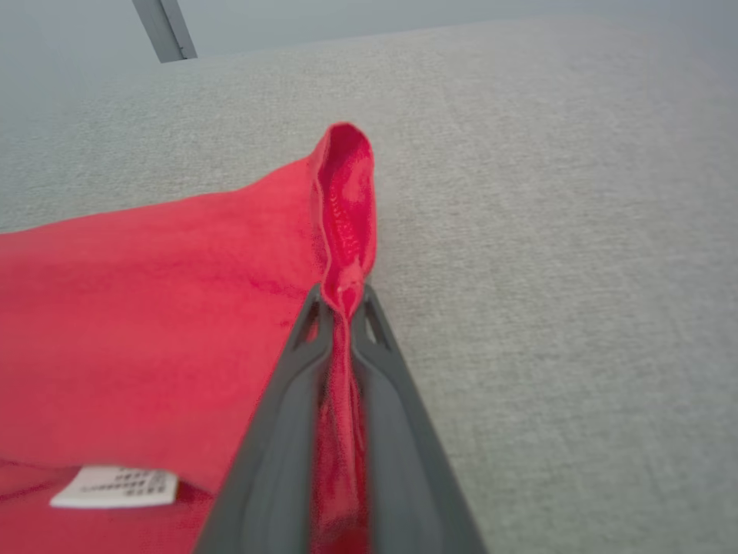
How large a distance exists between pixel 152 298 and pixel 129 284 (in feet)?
0.041

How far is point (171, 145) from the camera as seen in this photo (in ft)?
0.684

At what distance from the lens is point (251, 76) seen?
0.265m

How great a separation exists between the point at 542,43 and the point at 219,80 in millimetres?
238

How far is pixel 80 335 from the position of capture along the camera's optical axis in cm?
12.4

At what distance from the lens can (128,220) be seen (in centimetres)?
15.4

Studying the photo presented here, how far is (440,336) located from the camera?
0.441 ft

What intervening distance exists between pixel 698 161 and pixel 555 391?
14.8 cm

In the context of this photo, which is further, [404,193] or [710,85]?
[710,85]

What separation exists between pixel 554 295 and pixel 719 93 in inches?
7.83

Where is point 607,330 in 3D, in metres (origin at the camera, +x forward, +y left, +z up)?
(0.133, -0.083, -0.018)

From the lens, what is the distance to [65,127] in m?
0.235

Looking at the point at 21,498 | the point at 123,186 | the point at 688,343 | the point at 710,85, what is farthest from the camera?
the point at 710,85

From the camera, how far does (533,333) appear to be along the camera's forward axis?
0.439 feet

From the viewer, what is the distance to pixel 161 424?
0.109 meters

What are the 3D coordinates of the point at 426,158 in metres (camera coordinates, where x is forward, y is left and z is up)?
(0.191, -0.029, 0.061)

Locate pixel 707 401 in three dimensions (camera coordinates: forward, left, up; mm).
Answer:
(118, -106, -39)

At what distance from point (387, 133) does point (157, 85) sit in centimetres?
19.2

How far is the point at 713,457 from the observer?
0.110 meters

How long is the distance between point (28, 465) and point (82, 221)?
101mm

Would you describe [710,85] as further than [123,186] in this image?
Yes

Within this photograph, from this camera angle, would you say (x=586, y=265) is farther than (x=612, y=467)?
Yes

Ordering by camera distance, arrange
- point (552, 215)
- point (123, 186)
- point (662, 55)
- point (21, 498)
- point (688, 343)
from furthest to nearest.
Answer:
point (662, 55) > point (123, 186) > point (552, 215) > point (688, 343) > point (21, 498)
